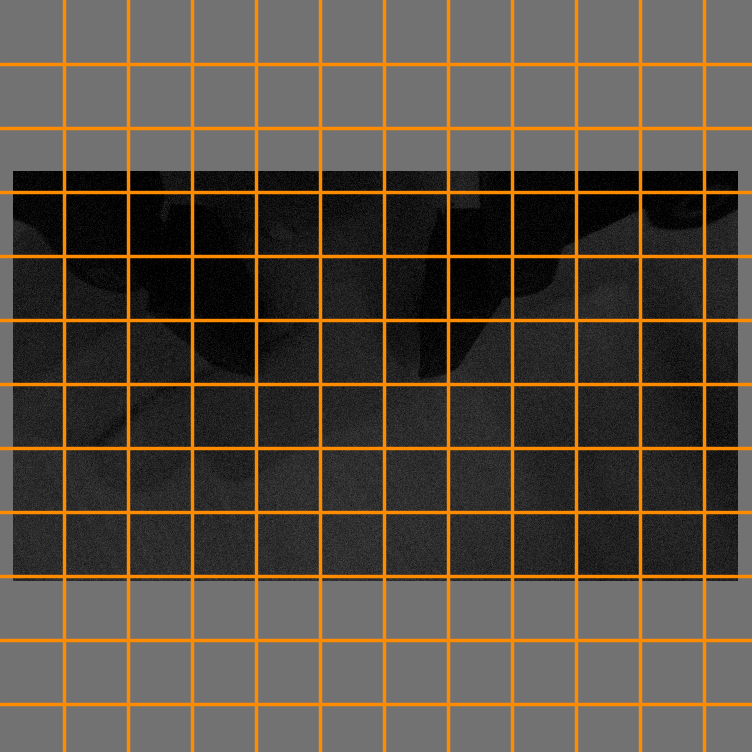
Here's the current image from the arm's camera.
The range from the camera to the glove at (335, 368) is 10 centimetres.
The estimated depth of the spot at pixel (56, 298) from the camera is 10 centimetres.
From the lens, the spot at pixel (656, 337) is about 13 centimetres away.
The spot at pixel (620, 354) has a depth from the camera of 13 centimetres.
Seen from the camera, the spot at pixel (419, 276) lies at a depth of 10 centimetres.
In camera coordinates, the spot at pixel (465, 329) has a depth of 8 centimetres.
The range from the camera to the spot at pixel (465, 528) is 14 centimetres.
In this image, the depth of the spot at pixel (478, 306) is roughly 7 centimetres.
